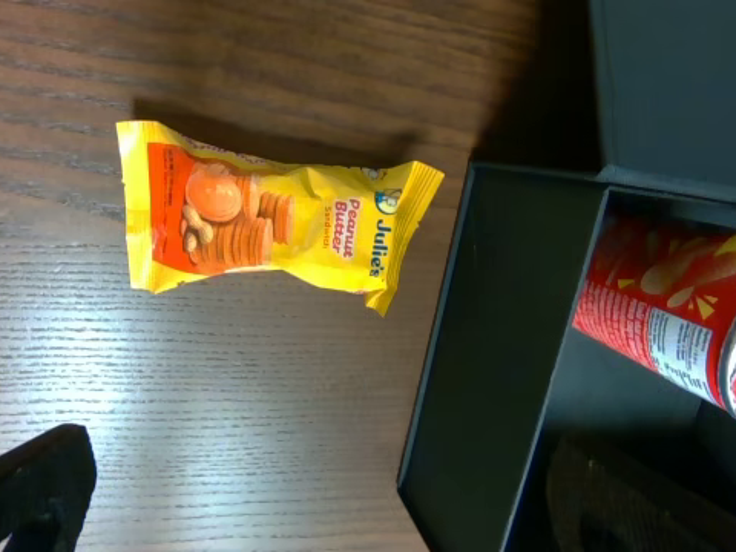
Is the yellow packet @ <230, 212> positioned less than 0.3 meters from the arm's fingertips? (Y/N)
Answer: Y
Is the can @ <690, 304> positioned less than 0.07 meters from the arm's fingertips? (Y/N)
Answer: N
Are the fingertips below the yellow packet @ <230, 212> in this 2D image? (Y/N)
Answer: Y
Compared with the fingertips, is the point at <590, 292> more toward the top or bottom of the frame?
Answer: top
